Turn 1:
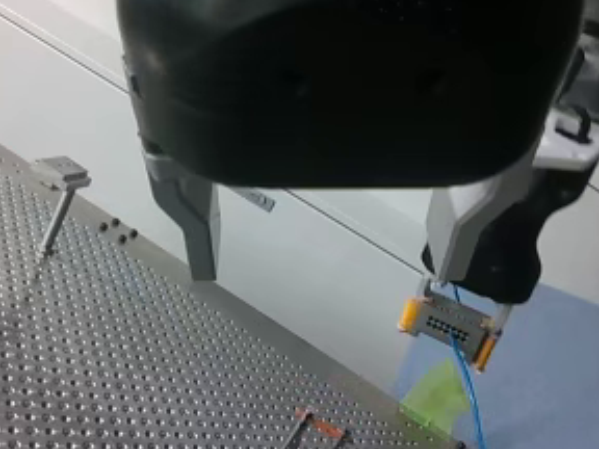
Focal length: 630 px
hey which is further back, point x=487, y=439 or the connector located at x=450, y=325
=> Point x=487, y=439
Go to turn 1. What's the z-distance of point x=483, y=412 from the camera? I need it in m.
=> Roughly 0.983m
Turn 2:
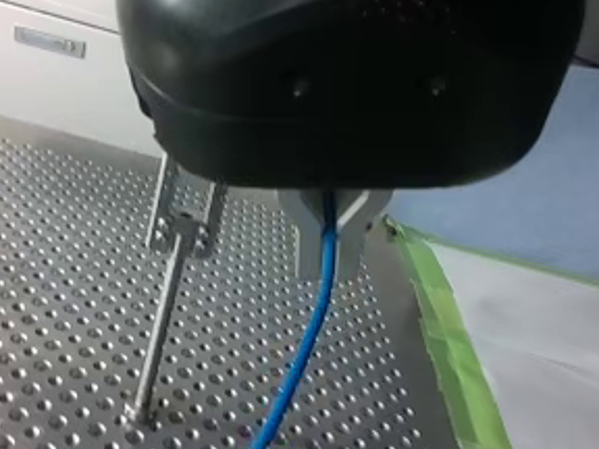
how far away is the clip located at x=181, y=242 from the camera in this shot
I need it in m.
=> Roughly 0.301m
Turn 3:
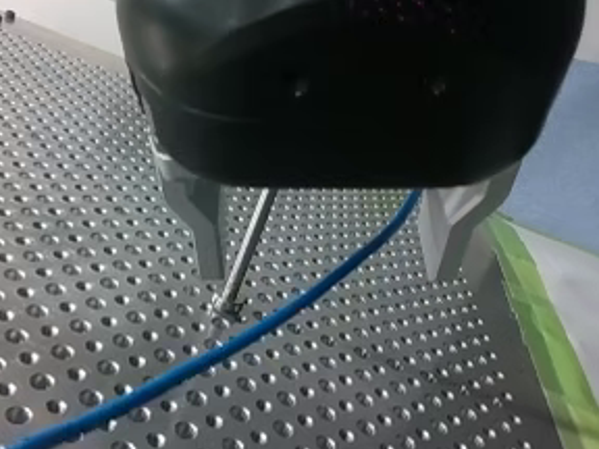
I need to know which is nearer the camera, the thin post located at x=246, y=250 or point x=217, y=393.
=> Point x=217, y=393
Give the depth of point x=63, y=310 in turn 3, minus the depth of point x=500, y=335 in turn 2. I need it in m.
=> -0.275m
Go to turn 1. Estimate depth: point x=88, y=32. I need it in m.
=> Roughly 1.418m
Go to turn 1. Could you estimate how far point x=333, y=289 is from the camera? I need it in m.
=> Roughly 1.236m
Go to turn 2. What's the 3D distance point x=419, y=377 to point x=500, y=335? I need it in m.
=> Roughly 0.140m
